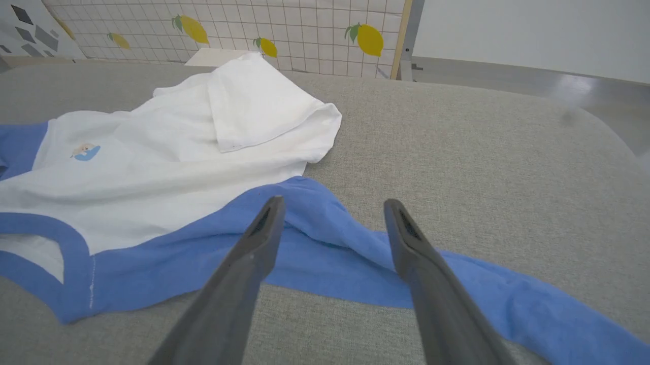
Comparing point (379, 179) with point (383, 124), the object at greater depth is point (383, 124).
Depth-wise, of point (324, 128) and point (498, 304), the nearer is point (498, 304).
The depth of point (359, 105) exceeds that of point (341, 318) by 143 millimetres.
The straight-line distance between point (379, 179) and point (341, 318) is 124 millimetres.
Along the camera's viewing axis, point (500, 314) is 172 millimetres out.
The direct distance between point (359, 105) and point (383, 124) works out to 45 millimetres.
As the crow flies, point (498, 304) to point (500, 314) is 6 millimetres.
